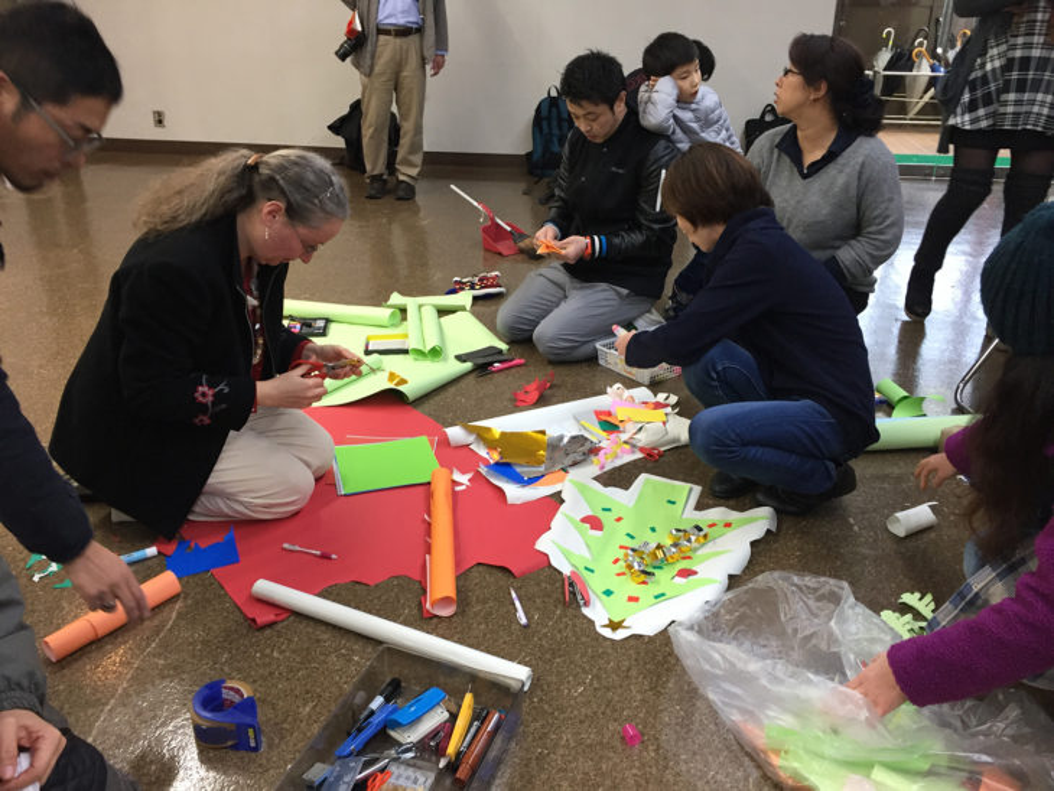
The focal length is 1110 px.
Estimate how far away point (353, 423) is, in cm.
305.8
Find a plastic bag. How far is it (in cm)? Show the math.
Pixel: (835, 725)
Edge pixels: (676, 624), (1048, 785)
Size in the image = √((1048 − 676)² + (785 − 624)²) = 405 px
True size ≈ 72.1 cm
Depth = focal length × true size ÷ size in the image = 1110 × 72.1 ÷ 405 = 197.6 cm
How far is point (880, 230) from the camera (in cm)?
312.9
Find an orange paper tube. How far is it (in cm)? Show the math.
Pixel: (442, 546)
Edge pixels: (441, 466), (443, 615)
Size in the image = √((443 − 441)² + (615 − 466)²) = 149 px
True size ≈ 32.1 cm
Depth = focal length × true size ÷ size in the image = 1110 × 32.1 ÷ 149 = 239.1 cm
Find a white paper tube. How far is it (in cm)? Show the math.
Pixel: (394, 634)
Edge pixels: (253, 585), (530, 680)
Size in the image = √((530 − 253)² + (680 − 585)²) = 293 px
True size ≈ 56.8 cm
Depth = focal length × true size ÷ size in the image = 1110 × 56.8 ÷ 293 = 215.2 cm
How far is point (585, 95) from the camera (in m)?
3.262
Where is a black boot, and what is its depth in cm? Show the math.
Pixel: (943, 234)
Edge pixels: (907, 313), (973, 171)
Size in the image = √((973 − 907)² + (313 − 171)²) = 157 px
True size ≈ 51.9 cm
Depth = focal length × true size ÷ size in the image = 1110 × 51.9 ÷ 157 = 366.9 cm
